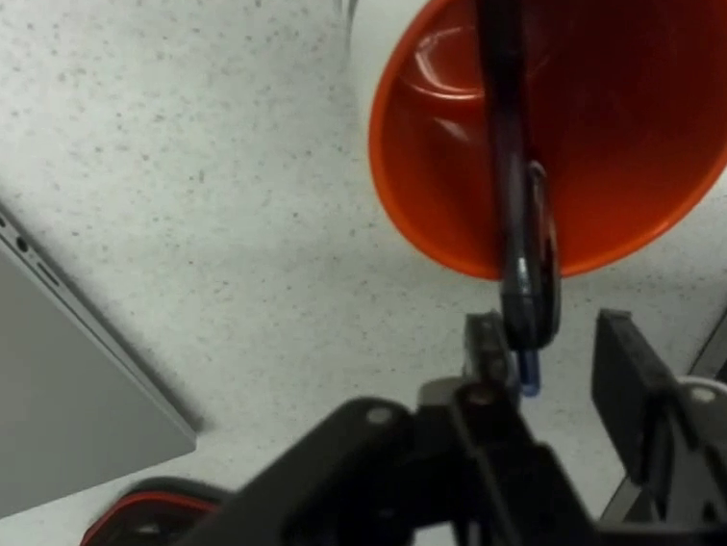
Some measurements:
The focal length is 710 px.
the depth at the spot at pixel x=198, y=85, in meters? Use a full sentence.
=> The spot at pixel x=198, y=85 sits 0.234 m from the camera.
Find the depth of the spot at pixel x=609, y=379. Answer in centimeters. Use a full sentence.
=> The range from the camera to the spot at pixel x=609, y=379 is 16.2 cm.
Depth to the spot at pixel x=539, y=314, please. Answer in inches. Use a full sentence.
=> The range from the camera to the spot at pixel x=539, y=314 is 6.2 in.
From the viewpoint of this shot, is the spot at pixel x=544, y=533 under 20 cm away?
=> yes
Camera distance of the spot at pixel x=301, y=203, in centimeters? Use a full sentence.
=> The spot at pixel x=301, y=203 appears at a camera distance of 26.7 cm.
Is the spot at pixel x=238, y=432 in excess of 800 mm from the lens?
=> no
